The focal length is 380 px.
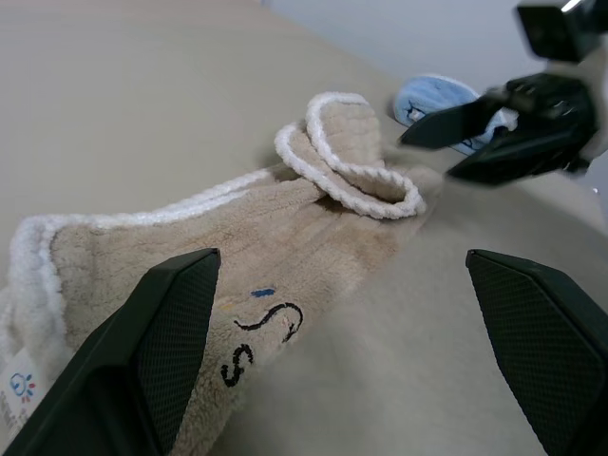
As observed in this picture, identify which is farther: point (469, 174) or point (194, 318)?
point (469, 174)

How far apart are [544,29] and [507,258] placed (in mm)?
216

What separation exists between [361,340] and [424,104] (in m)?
0.391

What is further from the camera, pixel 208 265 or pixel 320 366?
pixel 320 366

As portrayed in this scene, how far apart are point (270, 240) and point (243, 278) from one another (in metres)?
0.035

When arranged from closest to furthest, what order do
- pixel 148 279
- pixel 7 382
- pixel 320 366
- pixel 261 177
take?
pixel 148 279, pixel 7 382, pixel 320 366, pixel 261 177

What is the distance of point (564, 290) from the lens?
0.235ft

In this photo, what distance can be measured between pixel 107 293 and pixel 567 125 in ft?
0.878

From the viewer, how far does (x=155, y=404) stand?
64 mm

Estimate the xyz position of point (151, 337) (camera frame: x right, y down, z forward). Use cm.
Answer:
(-2.6, 1.8, 6.3)

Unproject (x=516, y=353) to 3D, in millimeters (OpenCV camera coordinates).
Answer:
(46, 27, 80)

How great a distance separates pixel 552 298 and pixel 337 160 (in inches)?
7.73

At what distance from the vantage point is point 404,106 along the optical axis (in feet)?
1.630

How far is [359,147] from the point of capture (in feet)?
0.948

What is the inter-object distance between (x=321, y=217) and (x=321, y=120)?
7.4 cm

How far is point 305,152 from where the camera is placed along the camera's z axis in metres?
0.250

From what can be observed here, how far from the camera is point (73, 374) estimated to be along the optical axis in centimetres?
5.7

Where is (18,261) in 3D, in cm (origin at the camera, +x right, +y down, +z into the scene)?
(-9.5, 1.1, 12.2)

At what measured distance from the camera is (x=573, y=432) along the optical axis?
0.208 feet

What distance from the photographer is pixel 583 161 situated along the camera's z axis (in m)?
0.241

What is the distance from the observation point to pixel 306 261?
8.11 inches

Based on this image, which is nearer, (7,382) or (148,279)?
(148,279)

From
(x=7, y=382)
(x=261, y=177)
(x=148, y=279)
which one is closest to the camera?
(x=148, y=279)
